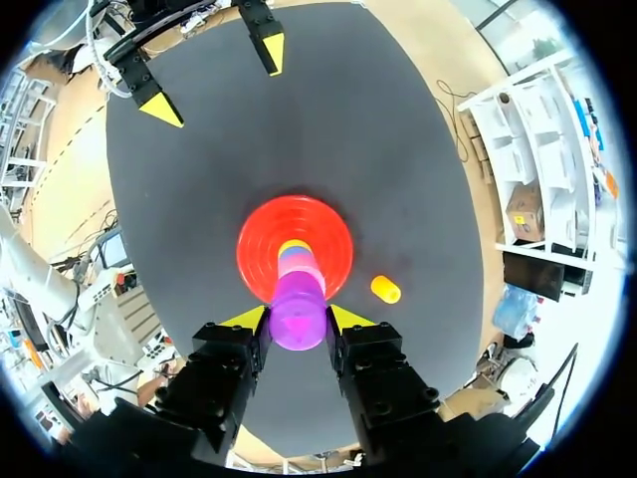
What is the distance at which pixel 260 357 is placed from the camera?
0.286ft

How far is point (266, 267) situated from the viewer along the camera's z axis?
28.6cm

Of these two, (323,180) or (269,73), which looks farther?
(323,180)

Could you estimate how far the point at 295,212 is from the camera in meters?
0.283

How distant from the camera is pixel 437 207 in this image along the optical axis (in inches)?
12.51

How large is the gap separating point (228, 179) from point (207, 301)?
0.659ft

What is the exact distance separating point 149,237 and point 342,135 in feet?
1.200

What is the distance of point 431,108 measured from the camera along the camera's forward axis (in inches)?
11.64

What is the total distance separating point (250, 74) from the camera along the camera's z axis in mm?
275

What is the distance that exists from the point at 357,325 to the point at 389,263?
258 millimetres

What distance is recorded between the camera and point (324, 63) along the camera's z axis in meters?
0.278

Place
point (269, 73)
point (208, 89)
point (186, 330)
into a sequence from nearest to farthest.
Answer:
point (269, 73) < point (208, 89) < point (186, 330)

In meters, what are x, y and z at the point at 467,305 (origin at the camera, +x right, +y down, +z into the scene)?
(0.356, 0.160, 0.345)

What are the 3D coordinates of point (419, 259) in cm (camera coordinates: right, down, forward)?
(19.6, 4.6, 32.6)

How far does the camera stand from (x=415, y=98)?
292 millimetres

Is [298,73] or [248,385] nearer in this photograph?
[248,385]

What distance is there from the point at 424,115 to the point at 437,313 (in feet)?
1.256

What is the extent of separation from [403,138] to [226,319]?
0.426m

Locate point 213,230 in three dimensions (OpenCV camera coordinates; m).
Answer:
(-0.142, -0.004, 0.302)

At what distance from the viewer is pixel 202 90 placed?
0.272 m

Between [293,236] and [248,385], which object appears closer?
[248,385]

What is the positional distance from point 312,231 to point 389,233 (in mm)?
129

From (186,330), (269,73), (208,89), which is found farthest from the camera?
(186,330)
